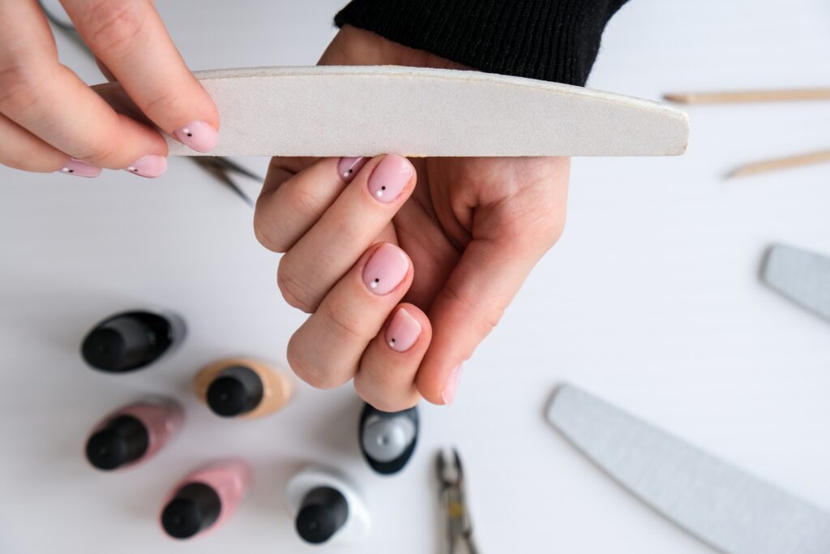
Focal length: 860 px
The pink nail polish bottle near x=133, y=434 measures 23 millimetres across.
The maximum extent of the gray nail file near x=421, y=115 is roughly 155 millimetres.
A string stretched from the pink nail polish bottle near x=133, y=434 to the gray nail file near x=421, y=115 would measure 189 millimetres.
